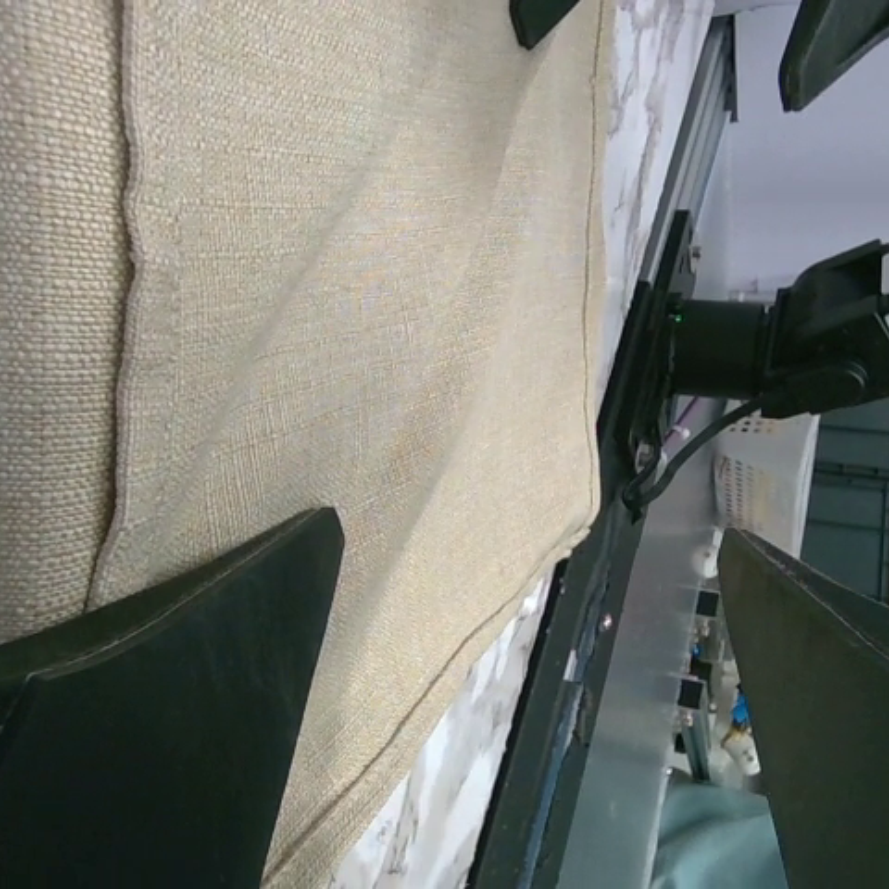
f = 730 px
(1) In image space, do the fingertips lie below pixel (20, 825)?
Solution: no
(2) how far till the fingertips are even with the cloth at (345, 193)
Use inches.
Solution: 2.3
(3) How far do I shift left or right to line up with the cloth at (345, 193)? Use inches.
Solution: left 1.4
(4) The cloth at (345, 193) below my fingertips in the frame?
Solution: no
